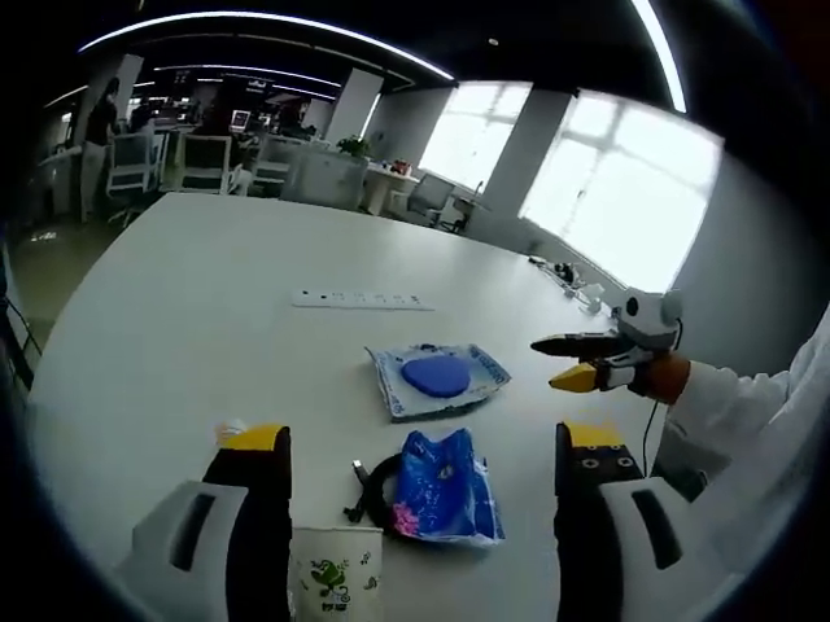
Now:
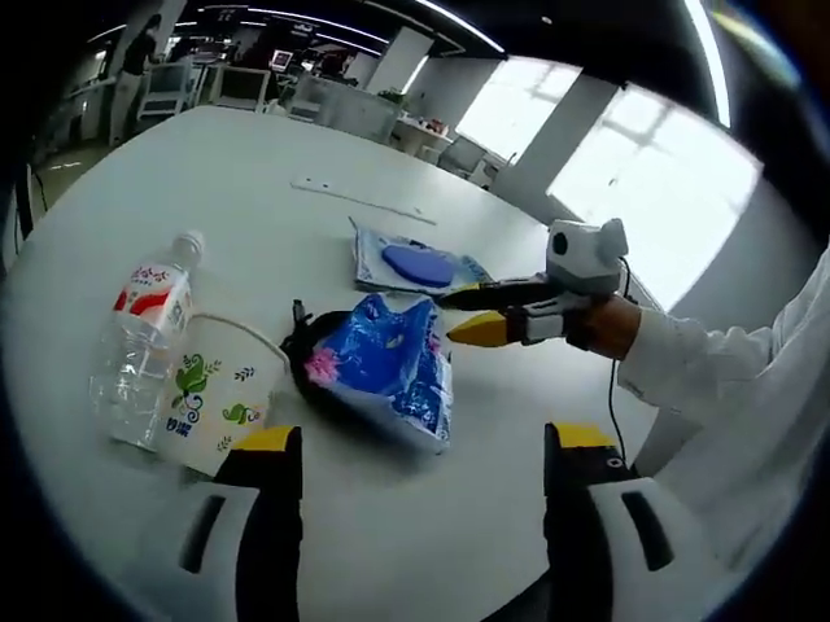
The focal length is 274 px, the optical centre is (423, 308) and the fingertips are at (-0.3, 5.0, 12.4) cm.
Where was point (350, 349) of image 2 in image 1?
[417, 495]
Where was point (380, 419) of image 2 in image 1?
[458, 545]
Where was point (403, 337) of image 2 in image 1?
[453, 468]
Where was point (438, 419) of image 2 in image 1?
[493, 524]
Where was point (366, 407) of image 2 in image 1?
[446, 541]
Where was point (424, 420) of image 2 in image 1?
[486, 531]
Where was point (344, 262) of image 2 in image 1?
[371, 394]
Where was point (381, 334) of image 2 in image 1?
[432, 469]
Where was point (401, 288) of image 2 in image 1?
[431, 411]
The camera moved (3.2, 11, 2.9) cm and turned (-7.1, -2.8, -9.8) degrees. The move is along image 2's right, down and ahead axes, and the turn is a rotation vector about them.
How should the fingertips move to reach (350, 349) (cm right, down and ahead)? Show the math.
Match in image 1: (417, 495)
Lens distortion: too large to triangulate
Depth by eye: about 19.6 cm
Right of the camera: about -5.4 cm
Down from the camera: about 3.0 cm
From the fingertips = (right, down, depth) - fingertips = (-5.4, 3.0, 19.6) - (-0.3, 5.0, 12.4) = (-5.1, -2.0, 7.2) cm
Would the fingertips close on that exact spot? no
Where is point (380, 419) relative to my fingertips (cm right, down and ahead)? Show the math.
Match in image 1: (458, 545)
Lens distortion: too large to triangulate
Depth by eye: about 15.1 cm
Right of the camera: about -2.5 cm
Down from the camera: about 6.5 cm
From the fingertips = (right, down, depth) - fingertips = (-2.5, 6.5, 15.1) - (-0.3, 5.0, 12.4) = (-2.2, 1.5, 2.7) cm
Would the fingertips close on that exact spot? no
